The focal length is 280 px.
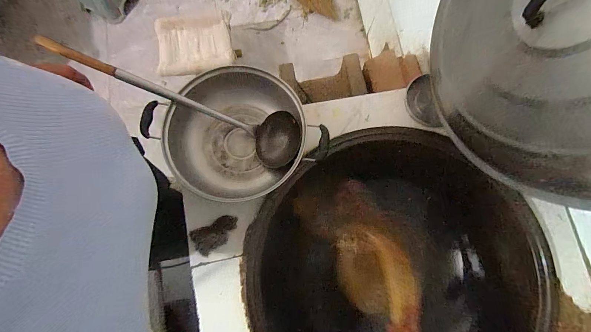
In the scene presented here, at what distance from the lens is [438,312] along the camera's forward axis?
1.908 feet

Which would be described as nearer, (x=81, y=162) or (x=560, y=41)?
(x=81, y=162)

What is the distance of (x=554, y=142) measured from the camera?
374 mm

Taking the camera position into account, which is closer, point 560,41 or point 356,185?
point 560,41

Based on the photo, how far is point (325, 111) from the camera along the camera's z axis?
610 millimetres

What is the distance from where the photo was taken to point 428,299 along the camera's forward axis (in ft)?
1.970

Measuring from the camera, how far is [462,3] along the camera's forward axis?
48.1 centimetres

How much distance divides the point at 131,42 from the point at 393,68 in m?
1.396

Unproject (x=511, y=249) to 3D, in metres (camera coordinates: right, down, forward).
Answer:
(0.427, 0.166, 0.552)

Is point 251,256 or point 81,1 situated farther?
point 81,1

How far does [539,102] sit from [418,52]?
72.6 cm

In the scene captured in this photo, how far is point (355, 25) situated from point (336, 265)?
1.234 metres

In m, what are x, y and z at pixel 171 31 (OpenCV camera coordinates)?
(-0.531, -0.574, 1.196)

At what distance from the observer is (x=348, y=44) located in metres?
1.421

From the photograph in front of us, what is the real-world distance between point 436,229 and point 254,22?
1301 mm

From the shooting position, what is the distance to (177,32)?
1193mm

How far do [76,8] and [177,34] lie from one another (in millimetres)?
713

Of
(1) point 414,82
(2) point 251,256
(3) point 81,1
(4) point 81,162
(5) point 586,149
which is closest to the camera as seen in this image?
(4) point 81,162

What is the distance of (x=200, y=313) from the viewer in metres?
0.528

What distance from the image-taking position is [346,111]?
61.1cm

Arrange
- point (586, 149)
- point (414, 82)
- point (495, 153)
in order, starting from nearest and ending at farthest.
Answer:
point (586, 149) → point (495, 153) → point (414, 82)

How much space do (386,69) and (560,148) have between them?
0.682 m

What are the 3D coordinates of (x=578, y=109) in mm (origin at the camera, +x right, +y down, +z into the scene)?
(353, -70, 349)
